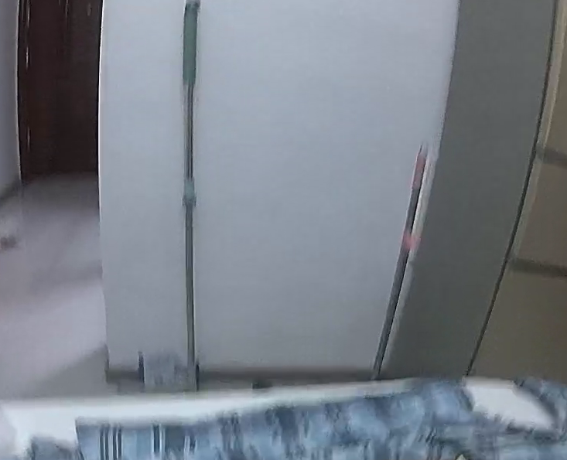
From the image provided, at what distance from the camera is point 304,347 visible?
59.70 inches

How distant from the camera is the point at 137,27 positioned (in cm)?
113.3

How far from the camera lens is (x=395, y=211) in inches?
55.48

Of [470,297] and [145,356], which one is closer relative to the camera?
[470,297]

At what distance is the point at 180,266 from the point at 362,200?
56.1 centimetres

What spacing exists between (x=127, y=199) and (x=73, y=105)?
277.3 centimetres

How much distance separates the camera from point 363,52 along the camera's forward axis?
124.4cm

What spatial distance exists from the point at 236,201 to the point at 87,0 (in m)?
3.003

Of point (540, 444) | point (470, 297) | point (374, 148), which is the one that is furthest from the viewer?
point (374, 148)

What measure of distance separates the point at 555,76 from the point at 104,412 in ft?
3.219

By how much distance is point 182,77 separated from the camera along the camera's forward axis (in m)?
1.199

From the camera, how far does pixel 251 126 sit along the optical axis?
4.167ft

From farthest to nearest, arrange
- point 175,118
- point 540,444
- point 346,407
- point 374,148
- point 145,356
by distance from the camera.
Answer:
point 145,356, point 374,148, point 175,118, point 346,407, point 540,444

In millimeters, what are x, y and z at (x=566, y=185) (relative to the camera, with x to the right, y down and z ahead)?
(610, -134, 906)

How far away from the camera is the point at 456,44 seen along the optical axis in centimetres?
124.1

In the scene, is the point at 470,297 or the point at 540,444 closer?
the point at 540,444

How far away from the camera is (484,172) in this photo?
1108 mm

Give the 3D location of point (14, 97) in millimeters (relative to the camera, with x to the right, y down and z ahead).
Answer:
(-2140, -1225, 3396)

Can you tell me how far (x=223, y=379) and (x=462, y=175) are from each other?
0.980 m

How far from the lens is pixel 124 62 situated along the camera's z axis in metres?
1.158

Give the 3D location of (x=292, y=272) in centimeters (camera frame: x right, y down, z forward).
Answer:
(2.5, 12.7, 142.3)

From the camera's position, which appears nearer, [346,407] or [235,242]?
[346,407]

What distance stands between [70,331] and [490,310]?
5.106 ft
